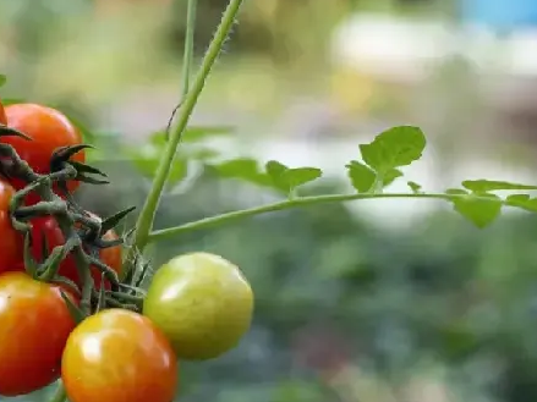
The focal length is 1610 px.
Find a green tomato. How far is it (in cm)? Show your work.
Location: (199, 304)
Edge pixels: (160, 266), (239, 341)
Size in the image = sqrt((239 - 160)^2 + (341 - 266)^2) = 109 px
True size ≈ 2.7 cm
Depth = focal length * true size / size in the image = 1610 * 2.7 / 109 = 39.9 cm
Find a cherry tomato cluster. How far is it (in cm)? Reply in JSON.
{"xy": [9, 257], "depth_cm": 39.8}
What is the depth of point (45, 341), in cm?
39.4
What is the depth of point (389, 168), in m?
0.440
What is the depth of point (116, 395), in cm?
38.6
